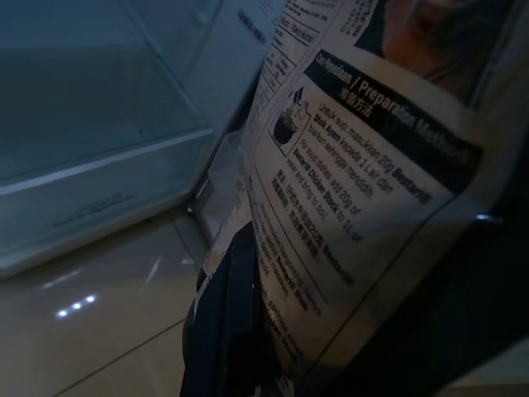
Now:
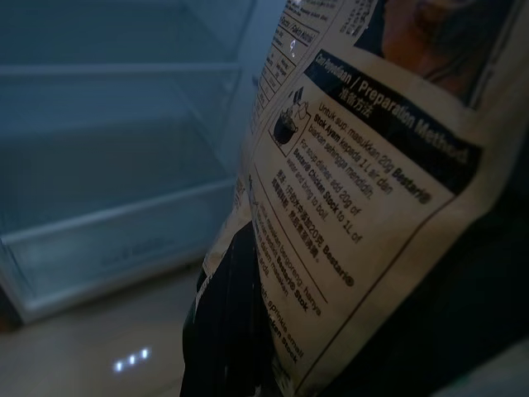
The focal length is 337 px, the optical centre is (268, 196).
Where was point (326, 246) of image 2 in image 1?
moved
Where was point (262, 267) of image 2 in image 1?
on the gripper
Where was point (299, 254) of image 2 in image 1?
moved
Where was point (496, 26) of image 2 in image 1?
on the gripper
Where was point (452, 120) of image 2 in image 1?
moved
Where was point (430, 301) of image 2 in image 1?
on the gripper
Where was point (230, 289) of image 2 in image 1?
on the gripper
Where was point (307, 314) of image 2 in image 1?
moved
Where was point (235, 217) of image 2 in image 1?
on the gripper
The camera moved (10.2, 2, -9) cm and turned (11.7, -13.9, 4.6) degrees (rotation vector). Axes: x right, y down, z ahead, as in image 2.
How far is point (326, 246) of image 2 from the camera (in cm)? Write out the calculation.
Same point in image 1: it moved, so can't triangulate
Depth ≈ 6.2 cm
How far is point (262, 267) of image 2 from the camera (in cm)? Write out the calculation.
Same point in image 1: it moves with the camera, so can't triangulate
Depth ≈ 7.5 cm
